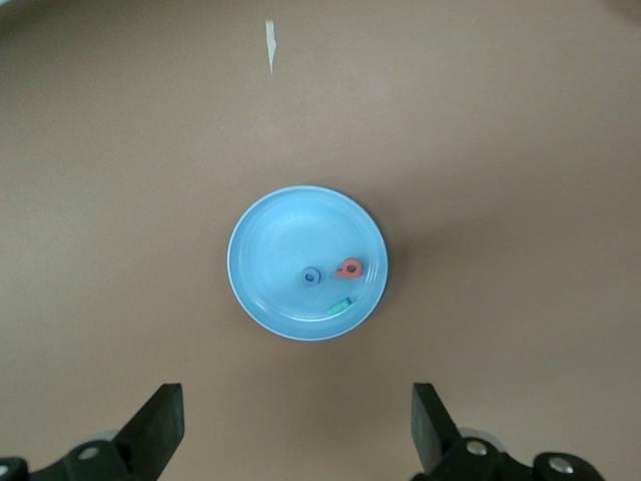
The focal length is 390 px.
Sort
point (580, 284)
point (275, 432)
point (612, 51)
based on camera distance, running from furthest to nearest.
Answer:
point (275, 432), point (580, 284), point (612, 51)

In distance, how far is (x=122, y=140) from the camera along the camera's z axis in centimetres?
47.9

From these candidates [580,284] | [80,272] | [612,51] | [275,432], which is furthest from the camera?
[275,432]

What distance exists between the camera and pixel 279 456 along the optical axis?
1.871 feet

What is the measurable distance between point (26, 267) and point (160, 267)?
7.54 inches

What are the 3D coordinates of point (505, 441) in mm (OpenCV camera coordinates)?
(255, 276, 540)

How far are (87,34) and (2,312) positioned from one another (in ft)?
1.30

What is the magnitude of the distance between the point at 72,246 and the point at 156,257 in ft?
0.38

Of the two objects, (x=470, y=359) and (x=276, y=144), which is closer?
(x=276, y=144)

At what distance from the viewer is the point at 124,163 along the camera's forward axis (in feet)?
1.59

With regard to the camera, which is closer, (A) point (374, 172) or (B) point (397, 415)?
(A) point (374, 172)

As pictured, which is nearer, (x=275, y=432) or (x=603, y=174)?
(x=603, y=174)

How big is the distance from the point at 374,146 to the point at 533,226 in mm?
218

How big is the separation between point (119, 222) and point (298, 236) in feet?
0.78

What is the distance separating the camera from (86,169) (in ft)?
1.61

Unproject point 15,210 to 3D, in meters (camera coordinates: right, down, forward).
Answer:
(-0.408, -0.045, 0.510)

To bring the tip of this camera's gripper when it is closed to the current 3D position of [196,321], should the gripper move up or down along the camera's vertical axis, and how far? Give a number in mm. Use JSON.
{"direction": "down", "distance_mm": 42}

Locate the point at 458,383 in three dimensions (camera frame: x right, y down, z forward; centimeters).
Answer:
(18.3, 18.8, 52.4)

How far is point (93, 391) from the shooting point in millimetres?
566

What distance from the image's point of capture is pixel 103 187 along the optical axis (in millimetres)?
495

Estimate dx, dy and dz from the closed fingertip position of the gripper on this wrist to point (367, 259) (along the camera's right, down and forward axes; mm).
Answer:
(65, -45, 322)

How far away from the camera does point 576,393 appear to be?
1.693 feet

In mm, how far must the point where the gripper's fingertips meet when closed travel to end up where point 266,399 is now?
422

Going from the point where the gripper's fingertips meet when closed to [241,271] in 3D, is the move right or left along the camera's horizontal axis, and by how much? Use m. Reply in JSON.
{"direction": "left", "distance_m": 0.094}

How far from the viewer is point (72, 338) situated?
0.55 m

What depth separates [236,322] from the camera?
20.70 inches

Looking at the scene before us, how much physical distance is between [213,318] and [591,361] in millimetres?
504
